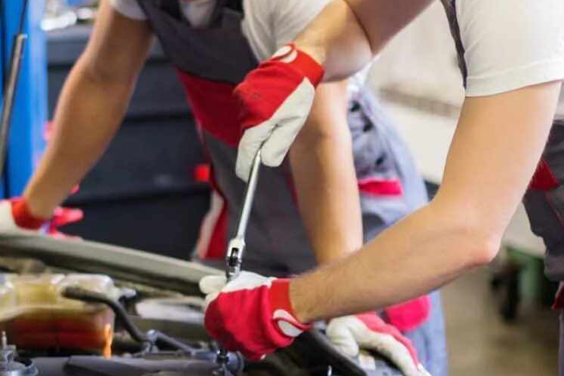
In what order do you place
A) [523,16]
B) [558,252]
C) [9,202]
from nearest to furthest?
[523,16], [558,252], [9,202]

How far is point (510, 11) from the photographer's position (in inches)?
66.4

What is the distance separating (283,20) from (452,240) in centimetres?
81

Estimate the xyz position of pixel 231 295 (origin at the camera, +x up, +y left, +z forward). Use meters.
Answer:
(-0.16, 0.07, 1.86)

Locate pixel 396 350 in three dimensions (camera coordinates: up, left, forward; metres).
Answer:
(-0.27, -0.19, 2.14)

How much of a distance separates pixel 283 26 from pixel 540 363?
2698 millimetres

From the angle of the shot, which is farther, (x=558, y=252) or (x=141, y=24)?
(x=141, y=24)

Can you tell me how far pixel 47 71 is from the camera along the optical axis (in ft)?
15.5

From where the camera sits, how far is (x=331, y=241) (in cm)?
237

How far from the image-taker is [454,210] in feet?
5.67

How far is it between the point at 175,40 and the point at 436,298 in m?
0.81

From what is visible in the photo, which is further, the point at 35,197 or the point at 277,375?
the point at 35,197

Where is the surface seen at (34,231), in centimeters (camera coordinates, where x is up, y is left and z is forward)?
(-10, 54, 276)

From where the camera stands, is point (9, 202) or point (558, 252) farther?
point (9, 202)

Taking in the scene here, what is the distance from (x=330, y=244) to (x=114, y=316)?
422 millimetres

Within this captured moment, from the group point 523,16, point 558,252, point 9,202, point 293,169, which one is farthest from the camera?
point 9,202

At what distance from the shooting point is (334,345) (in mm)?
2117

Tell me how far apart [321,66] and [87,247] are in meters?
0.67

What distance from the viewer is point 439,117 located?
15.9ft

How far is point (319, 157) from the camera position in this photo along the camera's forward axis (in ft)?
7.79

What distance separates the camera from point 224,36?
258 centimetres

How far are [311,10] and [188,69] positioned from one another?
1.50ft

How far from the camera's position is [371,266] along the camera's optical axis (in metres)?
1.78
